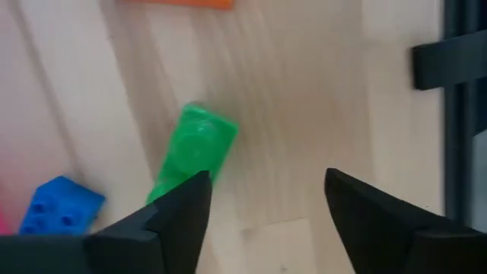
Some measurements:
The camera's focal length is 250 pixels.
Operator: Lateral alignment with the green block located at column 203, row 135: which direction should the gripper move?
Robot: left
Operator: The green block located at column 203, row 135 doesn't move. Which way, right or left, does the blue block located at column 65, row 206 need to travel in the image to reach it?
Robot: right
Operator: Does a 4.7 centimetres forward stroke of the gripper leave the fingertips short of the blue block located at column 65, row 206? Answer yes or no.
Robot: no
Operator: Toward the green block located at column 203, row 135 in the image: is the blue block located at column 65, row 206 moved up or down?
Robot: up
